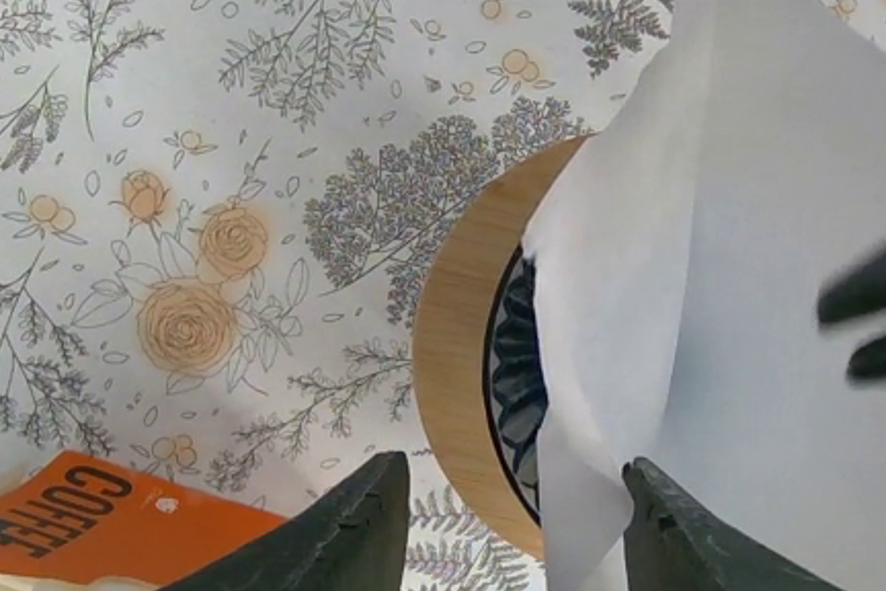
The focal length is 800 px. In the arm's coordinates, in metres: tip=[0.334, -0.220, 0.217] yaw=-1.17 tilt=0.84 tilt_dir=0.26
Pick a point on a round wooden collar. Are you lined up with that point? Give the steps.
Round wooden collar: pixel (474, 255)
Where the gripper would land if lowered vertically: (476, 437)
Offset right in the picture ≈ -0.001 m
Offset up in the picture ≈ 0.046 m
Picture right, in the arm's axes = (cos(yaw), sin(yaw)) = (cos(-1.17), sin(-1.17)) = (0.390, -0.921)
Picture up, in the arm's axes = (-sin(yaw), cos(yaw)) = (0.921, 0.390)
Move = offset right · picture right + offset up · picture up = -0.001 · (0.390, -0.921) + 0.046 · (0.921, 0.390) = (0.042, 0.019) m
New position = tip + move = (0.334, -0.220) + (0.042, 0.019) = (0.376, -0.201) m
Distance to move = √(0.042² + 0.019²) = 0.046 m
Lined up (within 0.02 m)? 0.046 ≥ 0.02, so no
